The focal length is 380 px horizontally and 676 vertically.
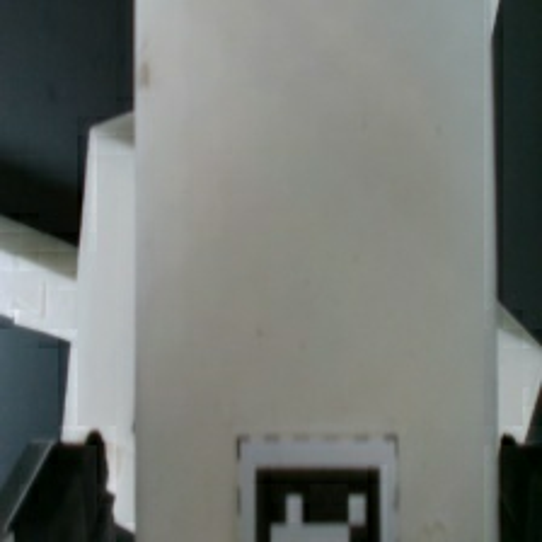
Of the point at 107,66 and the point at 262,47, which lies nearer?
the point at 262,47

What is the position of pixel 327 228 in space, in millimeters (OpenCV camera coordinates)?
(8, -3, 59)

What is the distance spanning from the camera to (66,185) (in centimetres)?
22.4

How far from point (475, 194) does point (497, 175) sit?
204 millimetres

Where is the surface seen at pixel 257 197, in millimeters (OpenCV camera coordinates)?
(-3, -6, 61)

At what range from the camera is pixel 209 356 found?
62 millimetres

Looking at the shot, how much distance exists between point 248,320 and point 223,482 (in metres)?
0.015

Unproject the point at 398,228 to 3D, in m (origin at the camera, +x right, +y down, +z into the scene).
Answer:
(0.018, -0.003, 0.057)

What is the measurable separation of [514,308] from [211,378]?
9.60 inches

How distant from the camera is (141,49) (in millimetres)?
64

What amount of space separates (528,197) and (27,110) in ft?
0.971

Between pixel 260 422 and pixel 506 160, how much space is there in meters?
0.225

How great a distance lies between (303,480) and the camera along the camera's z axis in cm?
6.0

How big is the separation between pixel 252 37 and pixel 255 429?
36 millimetres

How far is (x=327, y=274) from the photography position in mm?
59

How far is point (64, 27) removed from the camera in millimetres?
211

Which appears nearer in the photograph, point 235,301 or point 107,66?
point 235,301

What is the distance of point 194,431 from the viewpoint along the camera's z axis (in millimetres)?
62

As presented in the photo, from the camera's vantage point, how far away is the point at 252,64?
6.2 centimetres

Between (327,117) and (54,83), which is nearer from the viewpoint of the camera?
(327,117)

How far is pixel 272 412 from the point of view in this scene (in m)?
0.061
